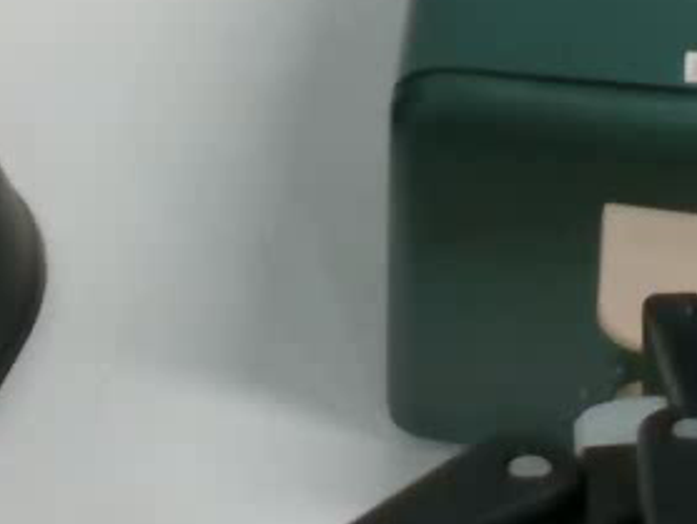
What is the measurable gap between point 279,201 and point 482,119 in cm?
17.8

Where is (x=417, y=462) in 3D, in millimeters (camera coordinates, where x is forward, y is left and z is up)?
(385, -17, -51)

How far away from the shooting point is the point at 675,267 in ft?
0.81

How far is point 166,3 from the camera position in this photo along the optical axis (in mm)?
462

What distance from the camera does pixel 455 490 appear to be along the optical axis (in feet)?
0.46

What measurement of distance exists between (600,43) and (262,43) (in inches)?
8.45

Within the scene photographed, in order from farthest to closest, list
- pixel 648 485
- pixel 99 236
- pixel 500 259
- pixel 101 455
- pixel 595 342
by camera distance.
pixel 99 236, pixel 101 455, pixel 595 342, pixel 500 259, pixel 648 485

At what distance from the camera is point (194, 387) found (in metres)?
0.40

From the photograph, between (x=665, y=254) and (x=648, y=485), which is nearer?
(x=648, y=485)

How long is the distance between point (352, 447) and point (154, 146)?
0.11 m

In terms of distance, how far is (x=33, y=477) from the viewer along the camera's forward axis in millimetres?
387

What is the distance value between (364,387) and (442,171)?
141 mm

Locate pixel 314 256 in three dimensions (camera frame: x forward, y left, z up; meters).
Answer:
(0.416, 0.009, 0.001)

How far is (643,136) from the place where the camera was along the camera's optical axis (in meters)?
0.25

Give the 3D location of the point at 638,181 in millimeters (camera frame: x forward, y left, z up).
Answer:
(259, -50, 14)

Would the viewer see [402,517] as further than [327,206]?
No

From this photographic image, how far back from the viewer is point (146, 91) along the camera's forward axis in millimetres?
446

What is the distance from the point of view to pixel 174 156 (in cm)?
43.4

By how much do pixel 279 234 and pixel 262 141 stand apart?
3.1cm

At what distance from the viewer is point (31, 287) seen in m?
0.40

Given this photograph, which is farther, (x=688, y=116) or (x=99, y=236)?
(x=99, y=236)

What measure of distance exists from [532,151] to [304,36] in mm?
210

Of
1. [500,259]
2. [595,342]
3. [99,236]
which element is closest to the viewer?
[500,259]
